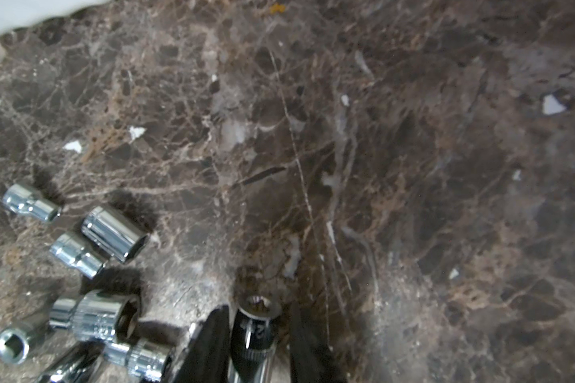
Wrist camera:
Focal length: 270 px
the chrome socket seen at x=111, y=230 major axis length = 0.9 inches.
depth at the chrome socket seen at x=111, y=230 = 3.9 inches.
